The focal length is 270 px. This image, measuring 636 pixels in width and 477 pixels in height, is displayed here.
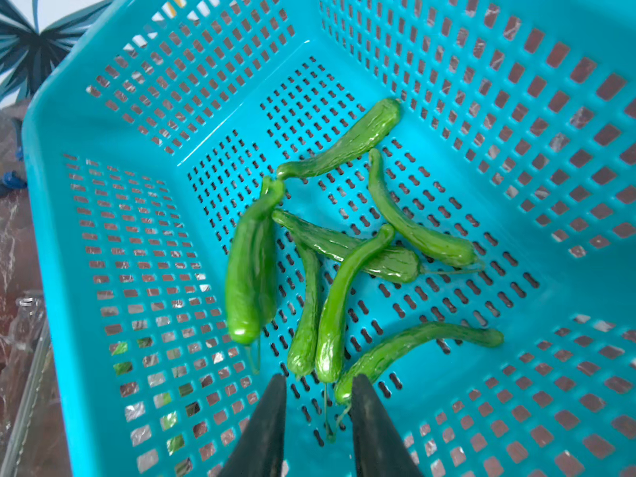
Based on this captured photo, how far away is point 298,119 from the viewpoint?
244 millimetres

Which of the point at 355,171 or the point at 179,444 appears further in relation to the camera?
the point at 355,171

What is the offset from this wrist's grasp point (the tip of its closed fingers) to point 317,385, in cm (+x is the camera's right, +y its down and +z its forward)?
(0.0, 4.6, 9.2)

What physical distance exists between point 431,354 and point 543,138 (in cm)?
12.5

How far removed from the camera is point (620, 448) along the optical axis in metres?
0.09

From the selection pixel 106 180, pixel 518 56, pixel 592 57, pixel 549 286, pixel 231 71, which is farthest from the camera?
pixel 231 71

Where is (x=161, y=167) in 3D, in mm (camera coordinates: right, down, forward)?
(-157, -67, 267)

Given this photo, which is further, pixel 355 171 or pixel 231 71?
pixel 231 71

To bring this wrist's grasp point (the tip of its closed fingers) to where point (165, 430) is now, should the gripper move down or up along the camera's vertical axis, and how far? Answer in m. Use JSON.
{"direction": "down", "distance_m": 0.040}

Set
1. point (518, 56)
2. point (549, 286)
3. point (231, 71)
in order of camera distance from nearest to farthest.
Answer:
point (518, 56)
point (549, 286)
point (231, 71)

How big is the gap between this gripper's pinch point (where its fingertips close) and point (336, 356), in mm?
77

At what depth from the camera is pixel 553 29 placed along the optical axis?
0.331 ft

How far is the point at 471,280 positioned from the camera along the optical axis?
6.80 inches

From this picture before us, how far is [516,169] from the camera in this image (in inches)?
5.82

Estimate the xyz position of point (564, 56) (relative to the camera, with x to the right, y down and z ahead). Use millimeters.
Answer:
(99, -68, 107)

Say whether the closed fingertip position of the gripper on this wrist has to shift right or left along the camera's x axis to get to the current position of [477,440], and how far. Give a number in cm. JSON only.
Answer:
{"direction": "right", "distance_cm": 7.2}

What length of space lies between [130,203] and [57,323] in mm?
105

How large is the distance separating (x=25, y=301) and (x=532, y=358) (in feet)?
1.64

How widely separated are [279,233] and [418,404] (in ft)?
0.48

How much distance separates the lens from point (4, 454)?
0.904ft

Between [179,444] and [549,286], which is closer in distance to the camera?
[179,444]

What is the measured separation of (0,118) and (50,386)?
0.48 m

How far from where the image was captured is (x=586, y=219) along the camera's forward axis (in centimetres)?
12.9

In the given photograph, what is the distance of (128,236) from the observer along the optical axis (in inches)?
7.59

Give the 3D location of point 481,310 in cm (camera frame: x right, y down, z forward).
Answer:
(10.1, 4.1, 16.6)

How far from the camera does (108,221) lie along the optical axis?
0.617ft

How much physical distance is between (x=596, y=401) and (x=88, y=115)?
1.158 feet
